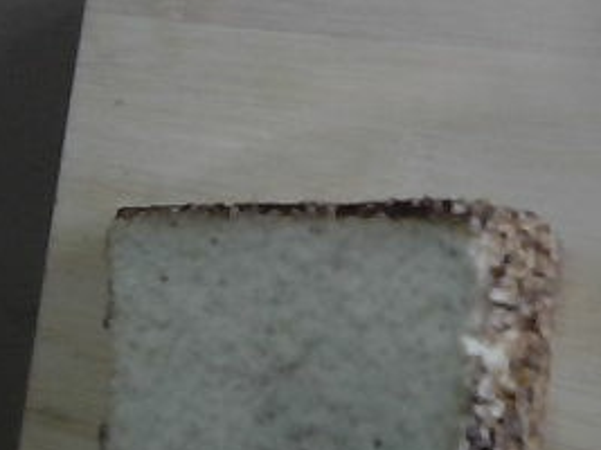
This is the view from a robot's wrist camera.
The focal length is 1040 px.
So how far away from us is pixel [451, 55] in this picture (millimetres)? 223 millimetres
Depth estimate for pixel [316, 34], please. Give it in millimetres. 236 millimetres
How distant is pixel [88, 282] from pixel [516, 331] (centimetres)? 11.8 centimetres
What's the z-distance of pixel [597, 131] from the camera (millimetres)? 209 millimetres
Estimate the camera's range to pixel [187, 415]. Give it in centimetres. 18.3 centimetres
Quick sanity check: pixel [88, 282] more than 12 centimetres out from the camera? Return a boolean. true
